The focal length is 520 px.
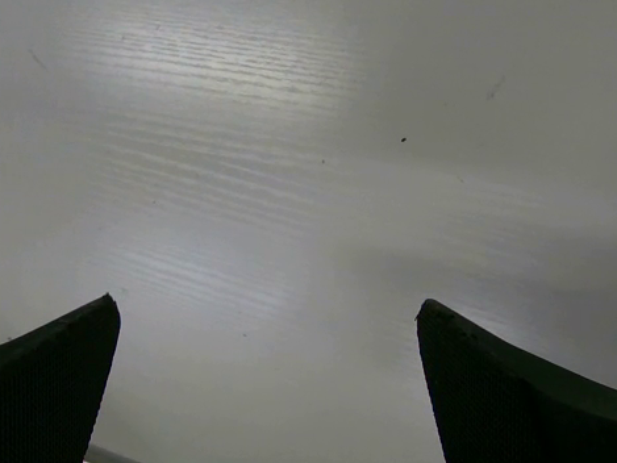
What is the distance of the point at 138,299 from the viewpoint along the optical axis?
30.8 cm

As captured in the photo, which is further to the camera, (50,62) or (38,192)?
(38,192)

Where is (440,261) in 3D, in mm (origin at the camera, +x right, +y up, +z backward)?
(64, -15, -255)

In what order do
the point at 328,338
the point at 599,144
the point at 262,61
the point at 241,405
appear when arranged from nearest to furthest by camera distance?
the point at 599,144
the point at 262,61
the point at 328,338
the point at 241,405

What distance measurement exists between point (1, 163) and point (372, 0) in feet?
0.794

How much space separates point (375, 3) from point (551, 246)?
13.8 cm

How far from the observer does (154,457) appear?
1.091ft

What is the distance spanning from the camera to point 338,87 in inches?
9.87

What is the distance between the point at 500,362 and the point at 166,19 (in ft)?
0.795

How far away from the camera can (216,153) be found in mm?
274

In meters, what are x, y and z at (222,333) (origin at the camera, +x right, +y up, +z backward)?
(-0.050, -0.059, -0.297)

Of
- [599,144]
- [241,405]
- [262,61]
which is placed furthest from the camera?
[241,405]

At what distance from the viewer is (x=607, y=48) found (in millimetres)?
219

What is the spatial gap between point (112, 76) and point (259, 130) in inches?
3.58

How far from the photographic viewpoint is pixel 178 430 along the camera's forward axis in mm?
322

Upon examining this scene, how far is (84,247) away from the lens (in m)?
0.310

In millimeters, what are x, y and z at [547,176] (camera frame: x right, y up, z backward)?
(107, 24, -235)

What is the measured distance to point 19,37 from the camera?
0.292 m

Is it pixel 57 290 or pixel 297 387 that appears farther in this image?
pixel 57 290

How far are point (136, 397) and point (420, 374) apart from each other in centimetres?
18.1

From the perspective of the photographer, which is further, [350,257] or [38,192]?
[38,192]

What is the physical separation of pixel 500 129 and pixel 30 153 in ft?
0.867

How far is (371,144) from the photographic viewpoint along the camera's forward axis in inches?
9.93
